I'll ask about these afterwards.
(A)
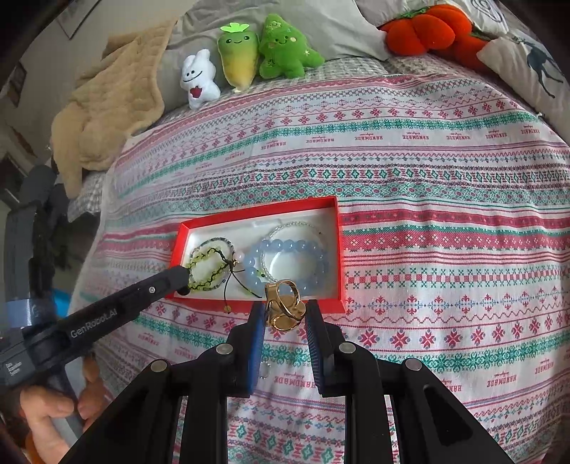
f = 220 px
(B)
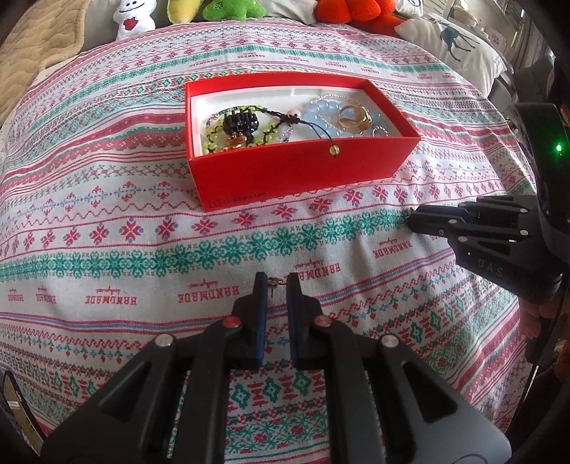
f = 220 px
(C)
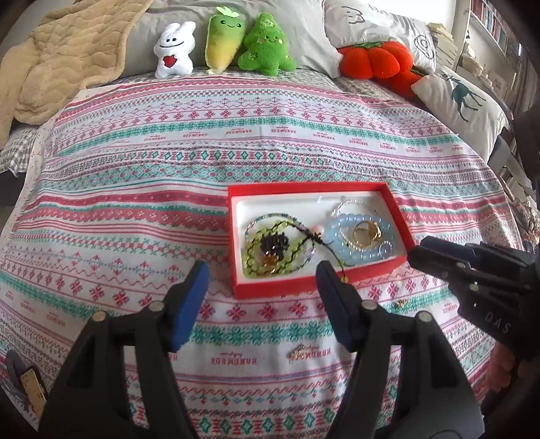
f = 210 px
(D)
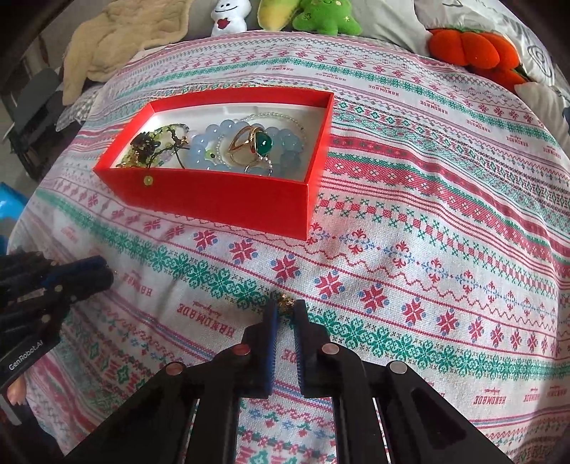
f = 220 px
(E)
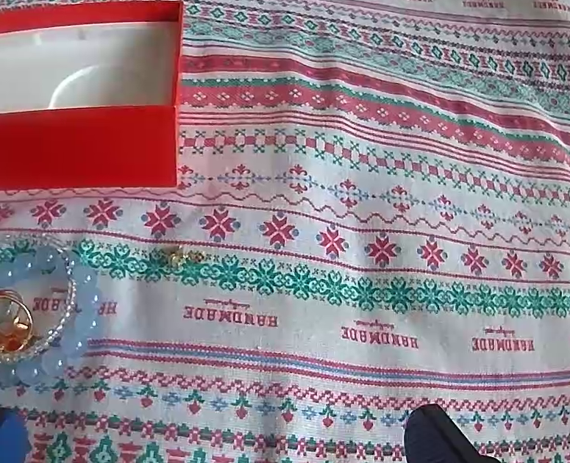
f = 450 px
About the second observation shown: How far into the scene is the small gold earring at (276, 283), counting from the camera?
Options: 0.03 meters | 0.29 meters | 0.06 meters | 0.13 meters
0.13 meters
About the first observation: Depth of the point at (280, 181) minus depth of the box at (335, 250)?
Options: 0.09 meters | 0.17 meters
0.09 meters
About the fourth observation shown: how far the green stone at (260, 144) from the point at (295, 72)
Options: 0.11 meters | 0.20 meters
0.20 meters
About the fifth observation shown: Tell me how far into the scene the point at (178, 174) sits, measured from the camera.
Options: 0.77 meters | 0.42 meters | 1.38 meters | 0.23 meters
0.23 meters
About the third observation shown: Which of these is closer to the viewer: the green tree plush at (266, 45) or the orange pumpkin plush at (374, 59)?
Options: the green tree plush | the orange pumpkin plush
the green tree plush
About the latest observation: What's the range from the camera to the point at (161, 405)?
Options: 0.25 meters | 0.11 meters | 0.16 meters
0.16 meters
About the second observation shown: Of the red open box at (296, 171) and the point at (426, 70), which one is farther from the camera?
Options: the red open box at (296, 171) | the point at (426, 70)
the point at (426, 70)
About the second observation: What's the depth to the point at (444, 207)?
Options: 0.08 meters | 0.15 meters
0.15 meters
